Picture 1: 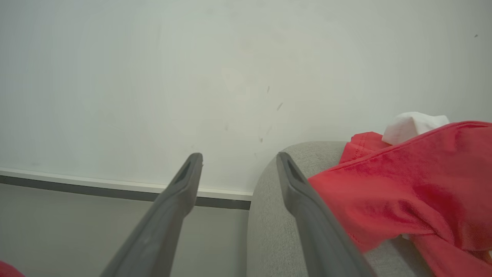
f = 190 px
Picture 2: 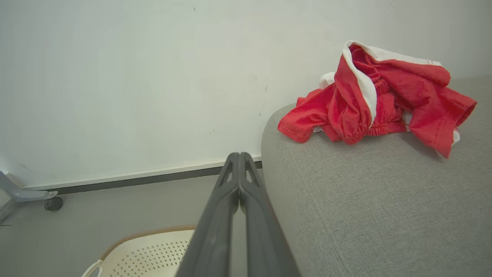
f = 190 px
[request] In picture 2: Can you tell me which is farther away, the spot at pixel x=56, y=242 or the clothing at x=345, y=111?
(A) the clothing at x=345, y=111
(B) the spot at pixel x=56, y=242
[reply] B
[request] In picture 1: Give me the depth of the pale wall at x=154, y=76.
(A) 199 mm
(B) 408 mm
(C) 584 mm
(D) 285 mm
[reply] B
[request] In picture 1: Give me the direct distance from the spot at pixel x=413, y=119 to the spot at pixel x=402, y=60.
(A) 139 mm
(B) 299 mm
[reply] B
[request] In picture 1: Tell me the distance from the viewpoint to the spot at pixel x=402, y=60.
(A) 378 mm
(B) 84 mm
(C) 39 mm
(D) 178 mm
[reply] A
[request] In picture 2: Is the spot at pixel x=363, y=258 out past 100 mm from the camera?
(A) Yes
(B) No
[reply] A
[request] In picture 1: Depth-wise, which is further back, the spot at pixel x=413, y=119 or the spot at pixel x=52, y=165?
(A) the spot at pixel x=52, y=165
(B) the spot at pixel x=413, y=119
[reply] A
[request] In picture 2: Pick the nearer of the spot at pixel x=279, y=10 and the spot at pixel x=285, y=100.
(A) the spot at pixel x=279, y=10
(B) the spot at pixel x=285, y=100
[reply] A
